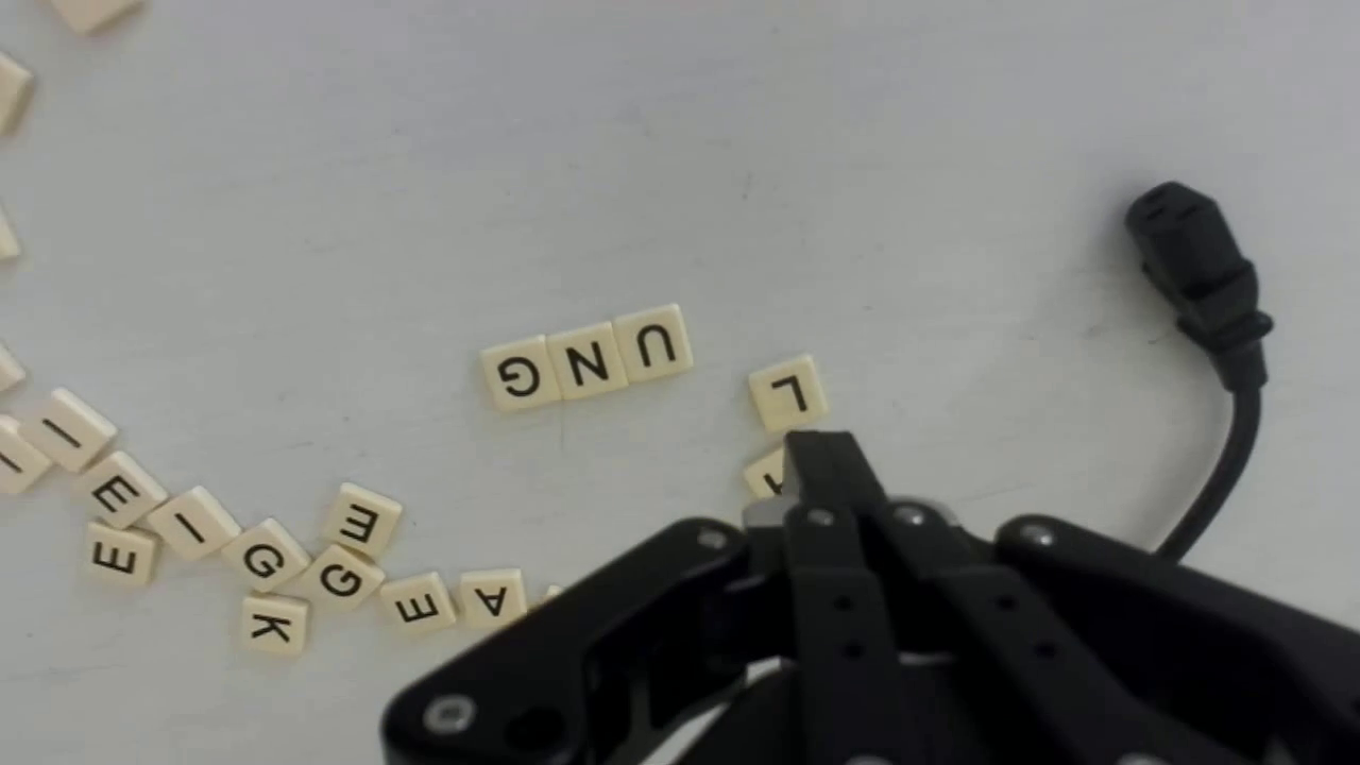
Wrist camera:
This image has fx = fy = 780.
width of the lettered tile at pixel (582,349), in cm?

Maybe 1.8 centimetres.

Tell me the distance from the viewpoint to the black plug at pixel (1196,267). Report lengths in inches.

Approximately 7.4 inches.

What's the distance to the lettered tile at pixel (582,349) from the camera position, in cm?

21.3 centimetres, roughly.

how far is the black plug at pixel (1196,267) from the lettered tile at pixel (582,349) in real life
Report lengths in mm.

My estimate is 154 millimetres.

